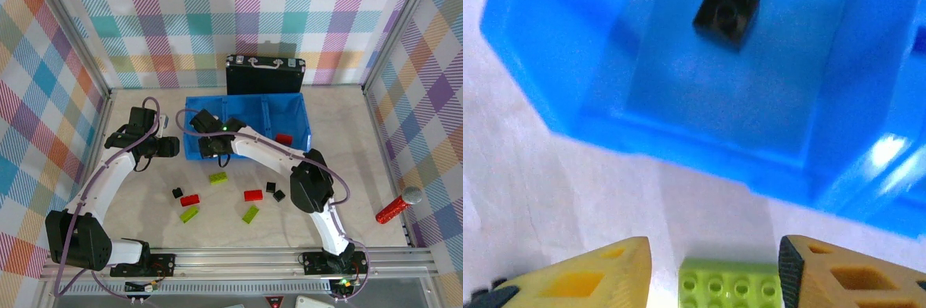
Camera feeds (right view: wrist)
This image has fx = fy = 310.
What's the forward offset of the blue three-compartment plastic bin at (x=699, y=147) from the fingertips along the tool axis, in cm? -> 7.3 cm
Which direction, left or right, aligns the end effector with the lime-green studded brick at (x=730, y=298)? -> right
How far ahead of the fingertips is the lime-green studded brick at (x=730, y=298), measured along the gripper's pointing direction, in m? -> 0.056 m
